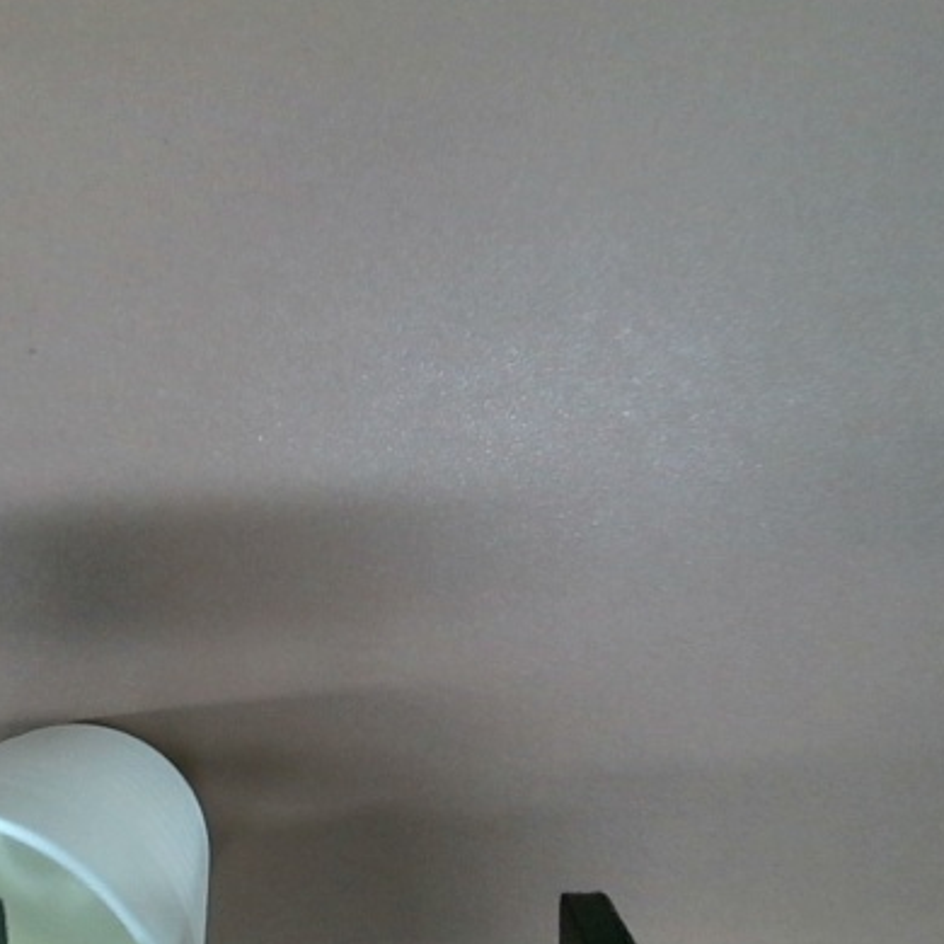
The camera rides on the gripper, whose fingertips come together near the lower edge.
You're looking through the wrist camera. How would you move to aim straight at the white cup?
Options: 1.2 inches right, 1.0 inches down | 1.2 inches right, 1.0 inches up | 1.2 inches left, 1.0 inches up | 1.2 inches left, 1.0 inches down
1.2 inches left, 1.0 inches up
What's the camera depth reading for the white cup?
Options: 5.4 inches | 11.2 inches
5.4 inches
